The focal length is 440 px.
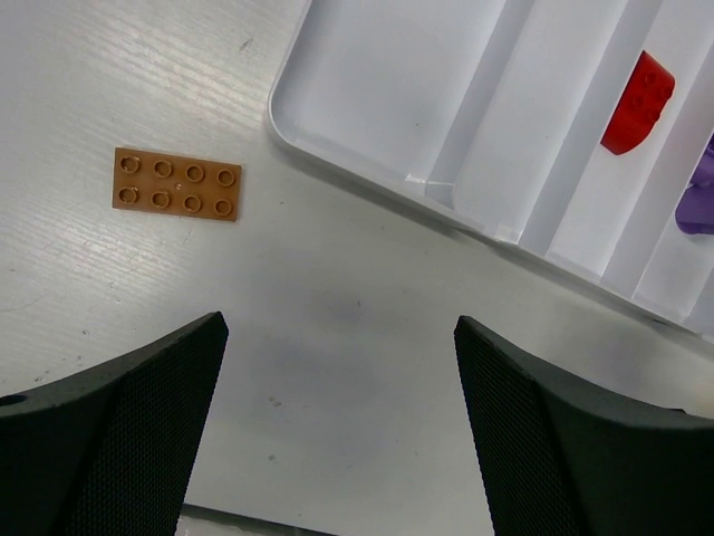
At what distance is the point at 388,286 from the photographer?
28.4cm

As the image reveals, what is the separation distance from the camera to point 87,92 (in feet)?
0.721

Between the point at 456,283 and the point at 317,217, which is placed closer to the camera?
the point at 317,217

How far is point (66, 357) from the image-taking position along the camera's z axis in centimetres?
24.2

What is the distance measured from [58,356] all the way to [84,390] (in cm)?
19.7

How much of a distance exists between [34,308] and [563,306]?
1.117ft

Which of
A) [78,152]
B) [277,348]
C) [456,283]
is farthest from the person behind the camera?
[456,283]

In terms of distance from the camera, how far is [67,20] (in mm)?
212

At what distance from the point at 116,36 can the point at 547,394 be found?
0.825ft

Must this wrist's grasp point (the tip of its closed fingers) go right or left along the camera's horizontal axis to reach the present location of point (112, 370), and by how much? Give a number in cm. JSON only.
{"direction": "left", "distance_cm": 4.7}

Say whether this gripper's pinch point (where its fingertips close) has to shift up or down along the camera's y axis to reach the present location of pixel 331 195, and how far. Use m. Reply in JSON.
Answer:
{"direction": "up", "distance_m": 0.063}

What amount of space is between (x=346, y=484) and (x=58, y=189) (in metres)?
0.256

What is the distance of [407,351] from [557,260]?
125 millimetres

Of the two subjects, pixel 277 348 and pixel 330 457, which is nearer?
pixel 277 348

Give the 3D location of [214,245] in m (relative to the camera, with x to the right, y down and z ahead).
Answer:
(-0.081, -0.015, 0.251)

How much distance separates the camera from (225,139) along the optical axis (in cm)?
24.1

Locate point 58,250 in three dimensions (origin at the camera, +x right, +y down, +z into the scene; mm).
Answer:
(-158, -11, 231)

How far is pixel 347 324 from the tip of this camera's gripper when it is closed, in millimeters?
134

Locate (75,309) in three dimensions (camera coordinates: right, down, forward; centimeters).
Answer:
(-15.4, 2.1, 23.8)

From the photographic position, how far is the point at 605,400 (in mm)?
80

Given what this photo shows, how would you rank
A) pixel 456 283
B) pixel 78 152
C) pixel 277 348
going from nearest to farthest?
pixel 78 152 → pixel 277 348 → pixel 456 283

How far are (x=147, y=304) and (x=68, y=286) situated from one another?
0.041 metres

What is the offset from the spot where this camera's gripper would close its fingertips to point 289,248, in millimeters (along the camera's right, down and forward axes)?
(-34, -31, 113)

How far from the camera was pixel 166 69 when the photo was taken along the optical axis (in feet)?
0.744

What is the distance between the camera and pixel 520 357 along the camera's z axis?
0.106 metres

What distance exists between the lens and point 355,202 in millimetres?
267
